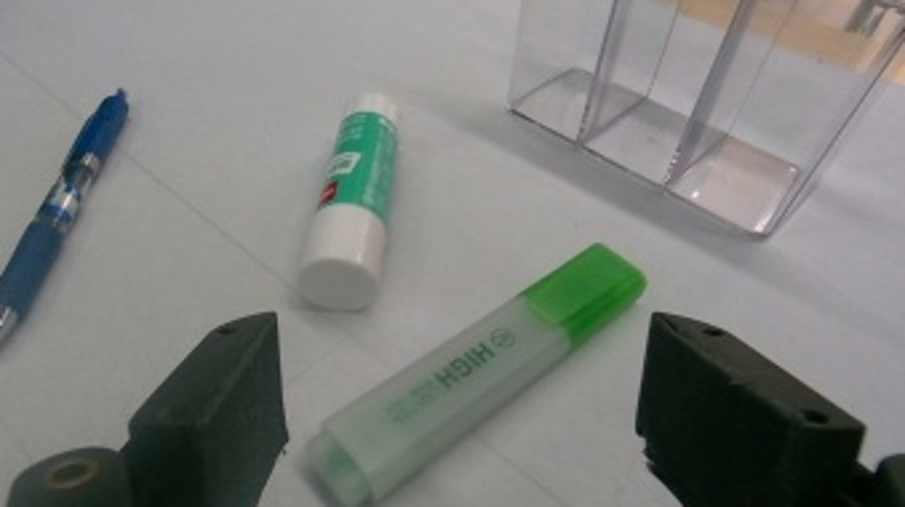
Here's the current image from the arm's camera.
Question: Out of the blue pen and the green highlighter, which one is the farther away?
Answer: The blue pen.

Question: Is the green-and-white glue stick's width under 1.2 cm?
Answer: No.

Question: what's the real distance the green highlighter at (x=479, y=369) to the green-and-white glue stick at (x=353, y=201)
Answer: 7.1 cm.

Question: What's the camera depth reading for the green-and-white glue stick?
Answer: 19.2 cm.

